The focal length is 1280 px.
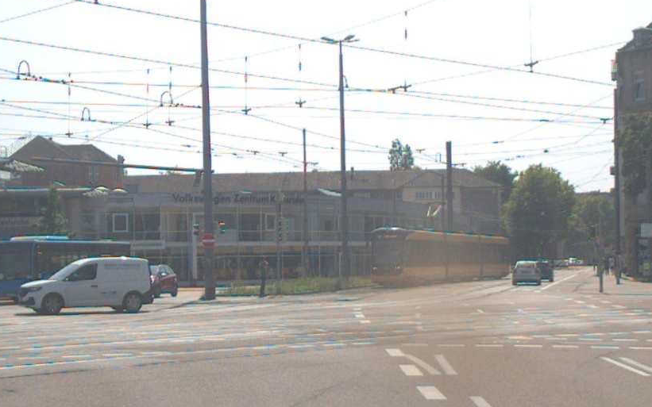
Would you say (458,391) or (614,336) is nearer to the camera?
(458,391)

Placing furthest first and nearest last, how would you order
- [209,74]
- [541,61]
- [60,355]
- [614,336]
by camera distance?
1. [209,74]
2. [541,61]
3. [614,336]
4. [60,355]

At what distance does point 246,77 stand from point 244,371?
18.1m

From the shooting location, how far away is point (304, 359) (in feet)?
66.1

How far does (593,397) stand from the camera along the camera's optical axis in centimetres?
1525

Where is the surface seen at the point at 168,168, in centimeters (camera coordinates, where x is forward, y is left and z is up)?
(5589, 685, 145)

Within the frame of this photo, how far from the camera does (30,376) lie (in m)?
17.6

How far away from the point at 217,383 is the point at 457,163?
1606 inches

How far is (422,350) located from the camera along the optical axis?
21918 millimetres

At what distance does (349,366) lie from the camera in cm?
1935

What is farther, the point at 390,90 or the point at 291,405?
the point at 390,90

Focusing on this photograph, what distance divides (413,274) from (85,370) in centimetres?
5899

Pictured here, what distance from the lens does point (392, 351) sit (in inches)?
870

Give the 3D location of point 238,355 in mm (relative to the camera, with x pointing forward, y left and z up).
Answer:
(21055, 1441, -2391)

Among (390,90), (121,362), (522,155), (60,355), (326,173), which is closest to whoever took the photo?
(121,362)

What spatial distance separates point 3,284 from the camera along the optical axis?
60390 millimetres

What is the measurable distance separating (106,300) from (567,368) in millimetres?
26109

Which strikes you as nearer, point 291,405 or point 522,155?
point 291,405

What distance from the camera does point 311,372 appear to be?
721 inches

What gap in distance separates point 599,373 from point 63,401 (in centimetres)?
801

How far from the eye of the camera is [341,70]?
77454 mm

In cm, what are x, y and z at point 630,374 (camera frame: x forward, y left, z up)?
(1842, -437, -234)

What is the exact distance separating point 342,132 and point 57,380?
199 feet
